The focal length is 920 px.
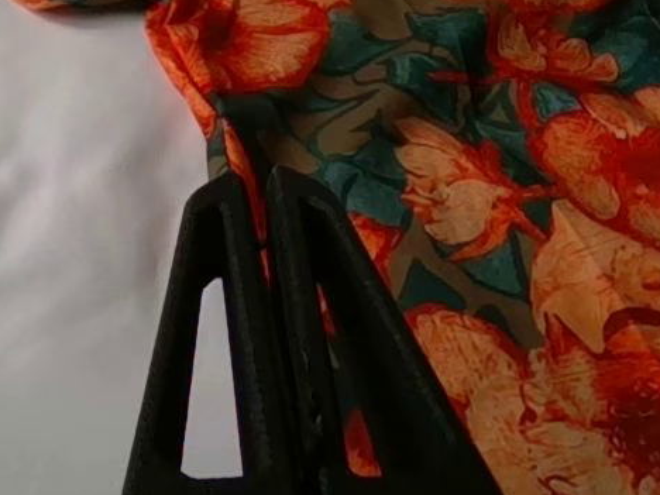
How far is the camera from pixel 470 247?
35.2 centimetres

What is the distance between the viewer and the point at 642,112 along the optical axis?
1.371 feet

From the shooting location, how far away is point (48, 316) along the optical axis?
30.4 cm

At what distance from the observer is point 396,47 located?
0.423m

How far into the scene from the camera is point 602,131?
0.403 meters

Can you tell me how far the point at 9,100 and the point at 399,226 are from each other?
0.556 ft

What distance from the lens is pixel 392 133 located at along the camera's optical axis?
0.380 metres

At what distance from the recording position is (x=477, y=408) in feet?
1.014

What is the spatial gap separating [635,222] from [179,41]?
0.202 meters

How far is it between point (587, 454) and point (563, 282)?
0.213 ft

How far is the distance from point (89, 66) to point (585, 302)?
8.82 inches

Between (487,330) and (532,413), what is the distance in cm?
3.1

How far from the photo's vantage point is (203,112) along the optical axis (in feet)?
1.185

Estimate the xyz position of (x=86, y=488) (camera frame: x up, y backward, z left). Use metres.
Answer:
(-0.074, -0.271, 0.074)

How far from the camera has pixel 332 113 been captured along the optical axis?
39.0 cm

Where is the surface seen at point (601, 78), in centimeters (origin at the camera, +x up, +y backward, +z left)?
(7.6, -43.9, -12.0)

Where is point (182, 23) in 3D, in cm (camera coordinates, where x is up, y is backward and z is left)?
(10.5, -42.8, 7.0)
